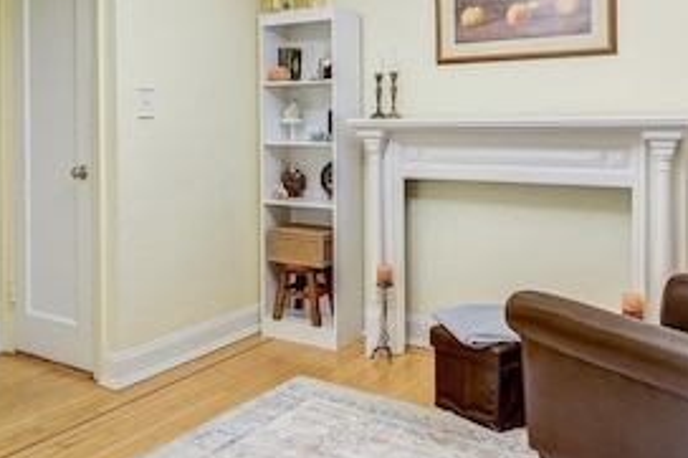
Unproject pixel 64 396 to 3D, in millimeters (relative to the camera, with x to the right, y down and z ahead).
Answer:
(-1259, 735, 3265)

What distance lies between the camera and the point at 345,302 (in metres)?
3.99

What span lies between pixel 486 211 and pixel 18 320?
99.0 inches

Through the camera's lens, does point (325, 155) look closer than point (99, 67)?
No

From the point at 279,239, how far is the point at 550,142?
1.49 m

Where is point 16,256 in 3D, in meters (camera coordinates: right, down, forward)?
(-1.75, 0.14, 3.76)

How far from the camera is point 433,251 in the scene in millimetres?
4011

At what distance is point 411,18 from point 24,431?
2.71 m

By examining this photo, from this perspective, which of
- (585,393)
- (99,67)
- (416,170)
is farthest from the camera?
(416,170)

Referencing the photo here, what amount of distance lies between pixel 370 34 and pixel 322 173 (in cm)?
82

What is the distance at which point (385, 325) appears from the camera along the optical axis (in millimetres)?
3922

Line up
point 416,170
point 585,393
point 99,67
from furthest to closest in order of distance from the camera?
point 416,170, point 99,67, point 585,393

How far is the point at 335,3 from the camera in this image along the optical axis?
407 centimetres

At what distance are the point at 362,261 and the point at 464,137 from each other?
0.92 metres

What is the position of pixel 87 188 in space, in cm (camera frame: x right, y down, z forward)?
(-126, -20, 346)

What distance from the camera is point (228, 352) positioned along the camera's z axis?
3899 mm

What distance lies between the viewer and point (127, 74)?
3.24 metres

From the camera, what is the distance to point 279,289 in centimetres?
419

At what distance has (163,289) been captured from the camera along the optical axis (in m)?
3.58

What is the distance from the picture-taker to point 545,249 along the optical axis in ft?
12.3

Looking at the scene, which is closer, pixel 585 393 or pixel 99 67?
pixel 585 393

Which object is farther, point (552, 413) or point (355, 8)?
point (355, 8)

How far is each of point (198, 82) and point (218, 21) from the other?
381 mm
